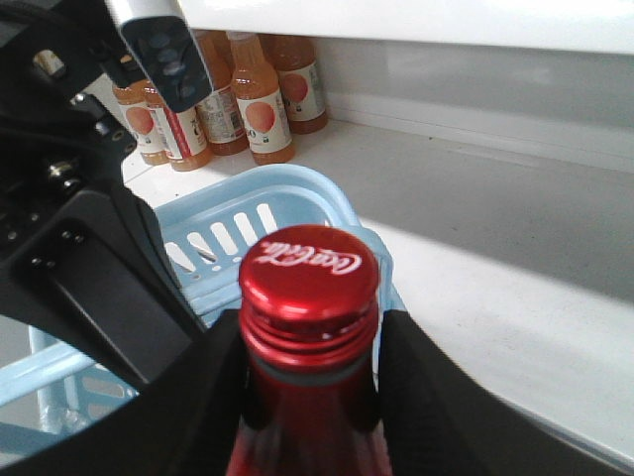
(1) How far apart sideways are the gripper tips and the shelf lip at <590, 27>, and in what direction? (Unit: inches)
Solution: About 4.0 in to the right.
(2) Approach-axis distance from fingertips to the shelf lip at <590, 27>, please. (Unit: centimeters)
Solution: 9.5 cm in the pointing direction.
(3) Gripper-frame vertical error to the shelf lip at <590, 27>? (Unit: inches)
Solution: It's 3.0 in up.
